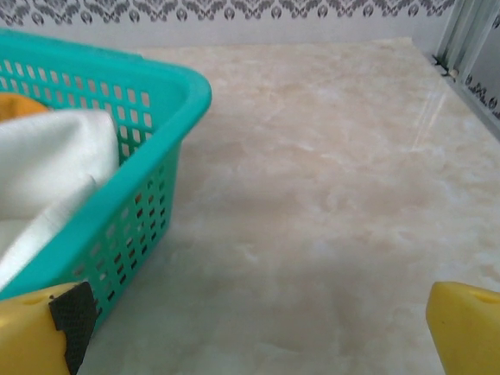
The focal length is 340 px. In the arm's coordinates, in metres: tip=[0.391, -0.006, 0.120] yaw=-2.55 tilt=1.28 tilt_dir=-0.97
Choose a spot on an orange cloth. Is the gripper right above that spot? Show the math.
Orange cloth: at (1, 106)
Where the gripper would land: below the picture
Gap right in the picture ≈ -0.170 m
Gap up in the picture ≈ 0.145 m
Picture right, in the arm's axes = (cos(yaw), sin(yaw)) = (cos(-2.55), sin(-2.55)) = (-0.830, -0.558)
Picture up, in the arm's axes = (-sin(yaw), cos(yaw)) = (0.558, -0.830)
Move = gap right * picture right + gap up * picture up = -0.170 * (-0.830, -0.558) + 0.145 * (0.558, -0.830) = (0.222, -0.025) m
Goal = tip + move = (0.391, -0.006) + (0.222, -0.025) = (0.613, -0.031) m
Length of the move = sqrt(0.222^2 + (-0.025)^2) = 0.223 m
Lined up (within 0.02 m)? 0.223 >= 0.02, so no
